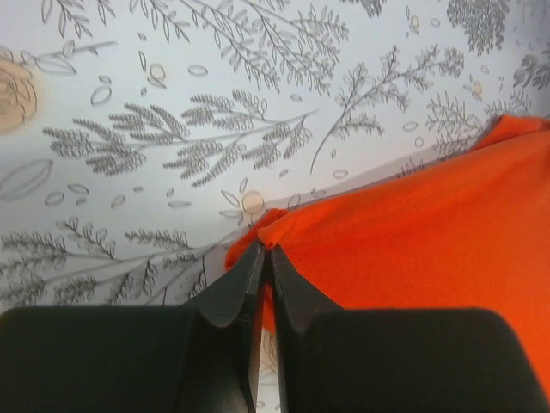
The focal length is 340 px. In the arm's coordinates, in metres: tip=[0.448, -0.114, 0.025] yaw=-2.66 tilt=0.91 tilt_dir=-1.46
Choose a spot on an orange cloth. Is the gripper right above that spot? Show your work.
Orange cloth: at (453, 234)
Where the gripper would land: (265, 250)
Gap right in the picture ~ 0.117 m
Gap up in the picture ~ 0.002 m
Picture right, in the arm's axes = (cos(yaw), sin(yaw)) = (cos(-2.66), sin(-2.66)) = (-0.886, -0.463)
Picture up, in the arm's axes = (-sin(yaw), cos(yaw)) = (0.463, -0.886)
Move = gap right * picture right + gap up * picture up = 0.117 * (-0.886, -0.463) + 0.002 * (0.463, -0.886) = (-0.103, -0.056) m
Target = tip + move = (0.448, -0.114) + (-0.103, -0.056) = (0.345, -0.170) m
Distance to move = sqrt((-0.103)**2 + (-0.056)**2) = 0.117 m
Lined up (within 0.02 m)? 0.117 >= 0.02, so no
